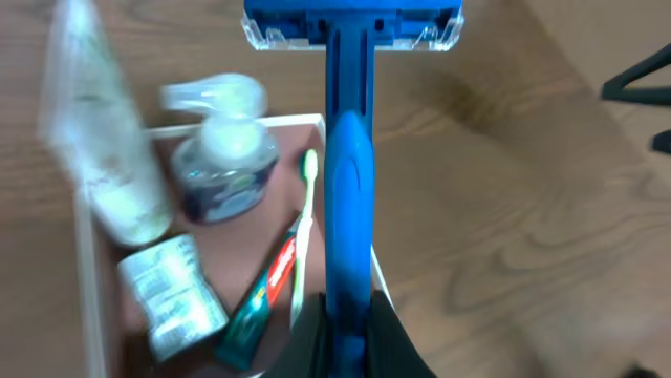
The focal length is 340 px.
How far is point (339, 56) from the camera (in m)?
0.068
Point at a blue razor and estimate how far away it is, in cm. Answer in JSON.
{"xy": [350, 26], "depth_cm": 6.8}
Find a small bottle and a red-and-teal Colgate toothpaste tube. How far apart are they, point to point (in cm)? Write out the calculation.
Small bottle: at (224, 161), depth ≈ 24.0 cm
Red-and-teal Colgate toothpaste tube: at (245, 329), depth ≈ 29.0 cm
Offset across the image ≈ 13.9 cm
Depth offset = 29.0 - 24.0 = 5.0 cm
Straight-line distance = sqrt(offset across the image^2 + depth offset^2) = sqrt(13.9^2 + 5.0^2) = 14.8 cm
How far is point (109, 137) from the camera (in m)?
0.164
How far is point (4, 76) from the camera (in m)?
0.326
